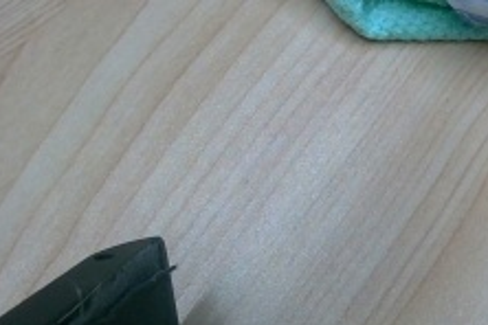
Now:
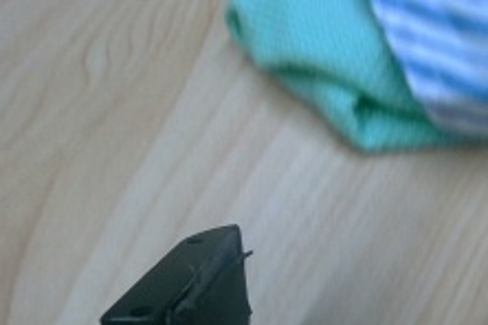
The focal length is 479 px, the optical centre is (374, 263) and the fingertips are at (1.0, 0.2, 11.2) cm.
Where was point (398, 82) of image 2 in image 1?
out of view
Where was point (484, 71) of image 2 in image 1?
out of view
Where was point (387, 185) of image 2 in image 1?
[390, 76]
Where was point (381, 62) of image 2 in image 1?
out of view
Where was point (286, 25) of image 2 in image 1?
out of view
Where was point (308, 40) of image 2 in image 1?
out of view
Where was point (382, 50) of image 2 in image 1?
out of view
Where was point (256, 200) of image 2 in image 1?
[243, 83]
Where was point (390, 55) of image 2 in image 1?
out of view
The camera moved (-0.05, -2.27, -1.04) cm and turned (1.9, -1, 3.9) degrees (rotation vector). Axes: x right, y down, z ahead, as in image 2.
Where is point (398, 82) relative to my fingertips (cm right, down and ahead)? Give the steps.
Match in image 1: out of view, so can't triangulate
Estimated depth ~ 13.1 cm
Right of the camera = (x - centre x) * depth / focal length = (398 - 374) * 13.1 / 479 = 0.7 cm
Down from the camera = (y - centre y) * depth / focal length = (82 - 263) * 13.1 / 479 = -5.0 cm
Offset = (right, down, depth) - fingertips = (0.7, -5.0, 13.1) - (1.0, 0.2, 11.2) = (-0.3, -5.2, 1.9) cm
Would closing now pinch that exact spot? no
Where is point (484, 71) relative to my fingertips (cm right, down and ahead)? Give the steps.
Match in image 1: out of view, so can't triangulate
Estimated depth ~ 12.0 cm
Right of the camera = (x - centre x) * depth / focal length = (484 - 374) * 12.0 / 479 = 2.8 cm
Down from the camera = (y - centre y) * depth / focal length = (71 - 263) * 12.0 / 479 = -4.8 cm
Offset = (right, down, depth) - fingertips = (2.8, -4.8, 12.0) - (1.0, 0.2, 11.2) = (1.8, -5.0, 0.8) cm
Would closing now pinch that exact spot? no
